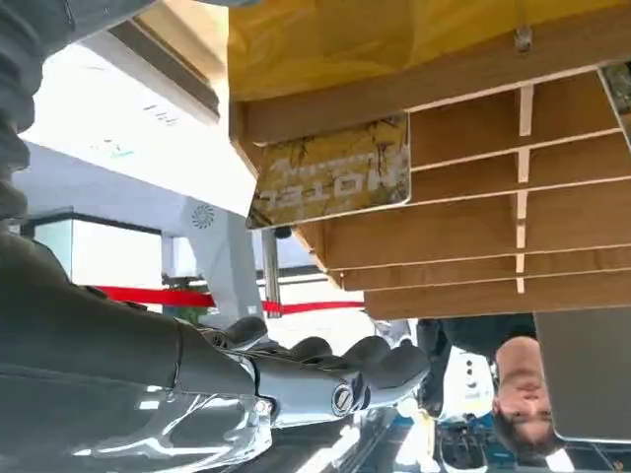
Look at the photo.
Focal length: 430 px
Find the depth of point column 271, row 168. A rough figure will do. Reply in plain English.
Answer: In this image, the depth of point column 271, row 168 is roughly 15 cm.
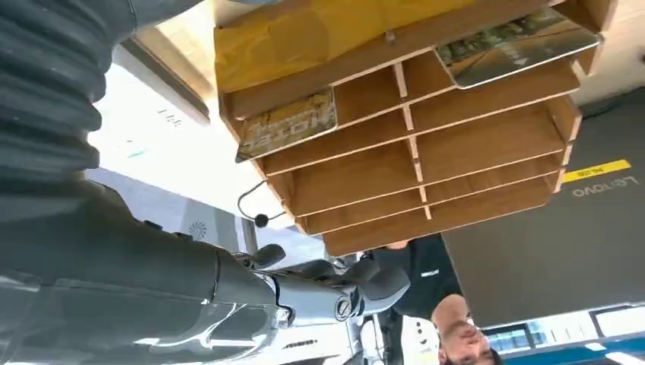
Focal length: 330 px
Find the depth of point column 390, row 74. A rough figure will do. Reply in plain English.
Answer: In this image, the depth of point column 390, row 74 is roughly 21 cm.
